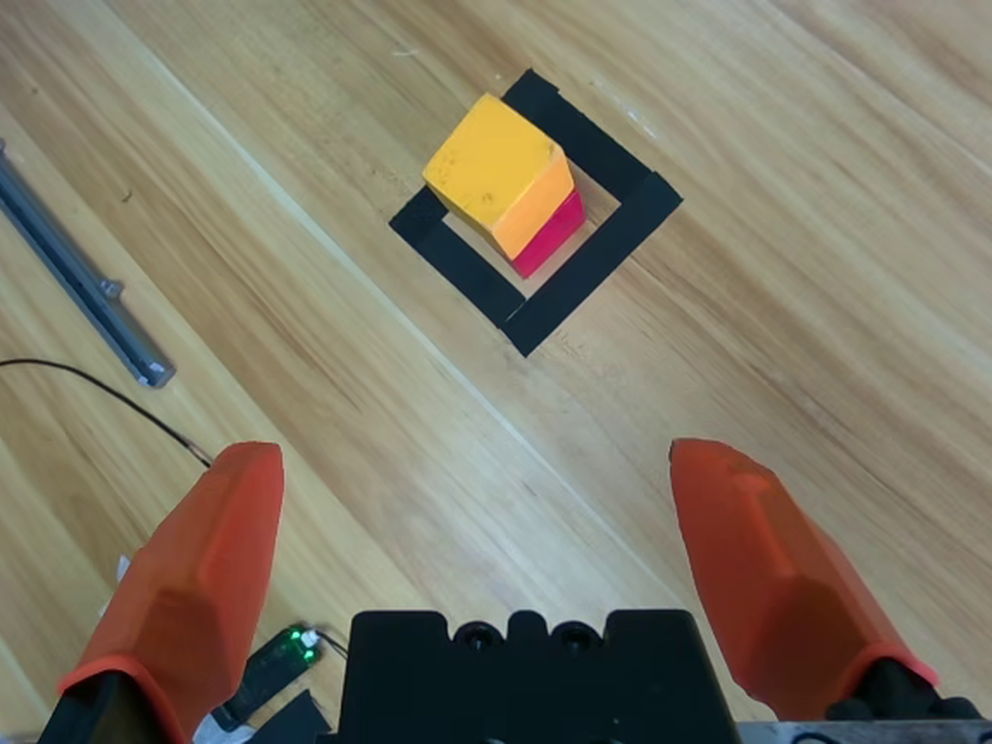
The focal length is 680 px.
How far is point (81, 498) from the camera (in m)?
0.396
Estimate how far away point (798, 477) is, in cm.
29.2
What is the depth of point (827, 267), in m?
0.292
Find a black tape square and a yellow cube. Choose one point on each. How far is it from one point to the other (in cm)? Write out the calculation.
Black tape square: pixel (648, 198), depth ≈ 31.4 cm
Yellow cube: pixel (498, 173), depth ≈ 25.2 cm
Difference across the image ≈ 7.5 cm
Depth difference = 31.4 - 25.2 = 6.2 cm
Distance = √(difference across the image² + depth difference²) = √(7.5² + 6.2²) = 9.7 cm
